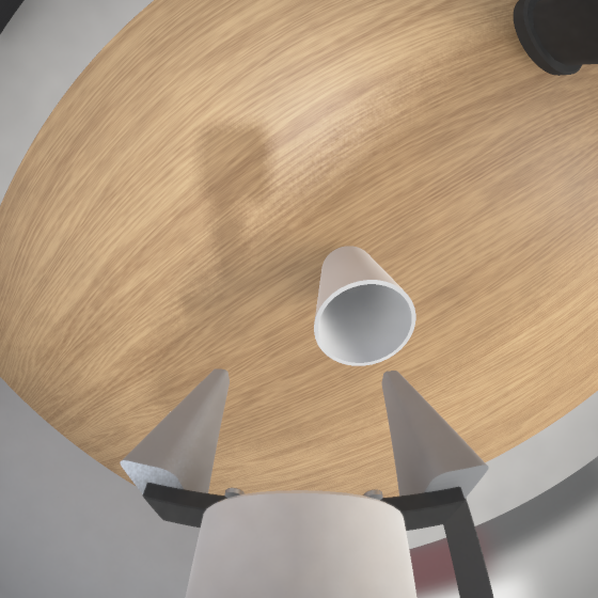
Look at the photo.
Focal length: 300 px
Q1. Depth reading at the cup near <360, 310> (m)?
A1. 0.264 meters

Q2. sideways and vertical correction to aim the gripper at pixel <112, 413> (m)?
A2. left by 0.310 meters; down by 0.254 meters

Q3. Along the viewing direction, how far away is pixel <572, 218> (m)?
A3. 0.240 meters

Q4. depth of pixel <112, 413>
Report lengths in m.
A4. 0.403 meters

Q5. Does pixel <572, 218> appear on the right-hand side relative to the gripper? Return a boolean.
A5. true

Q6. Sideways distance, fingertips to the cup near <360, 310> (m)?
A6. right by 0.048 meters

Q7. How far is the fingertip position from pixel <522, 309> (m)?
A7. 0.318 meters

